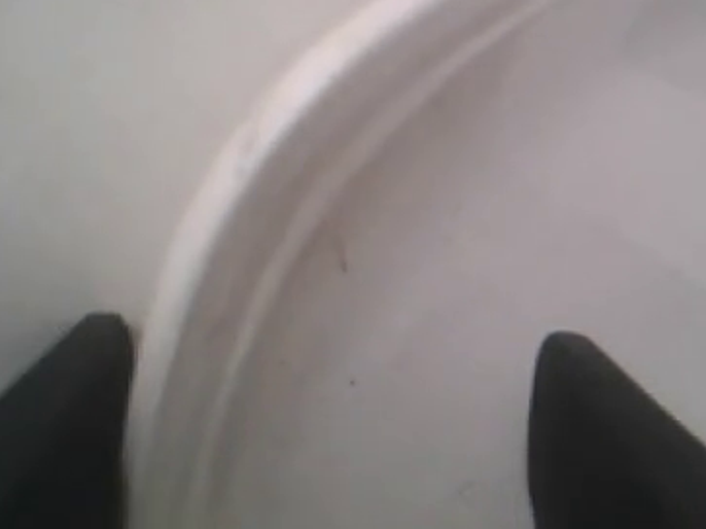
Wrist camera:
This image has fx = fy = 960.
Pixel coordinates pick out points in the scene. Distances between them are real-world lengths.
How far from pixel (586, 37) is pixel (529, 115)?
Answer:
0.014 m
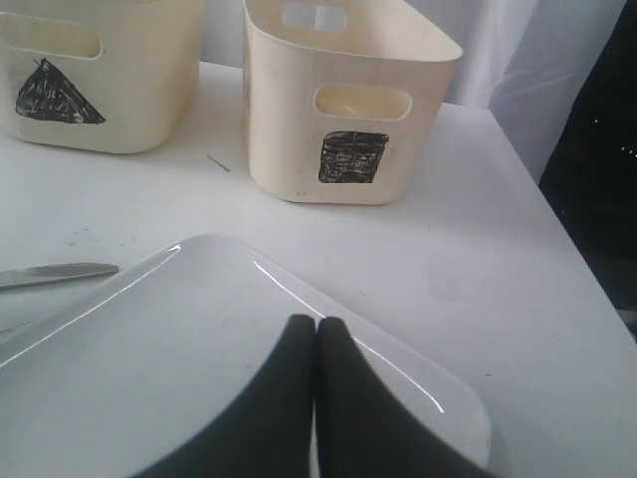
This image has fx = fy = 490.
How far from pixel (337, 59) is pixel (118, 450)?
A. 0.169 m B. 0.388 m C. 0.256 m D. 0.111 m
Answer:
C.
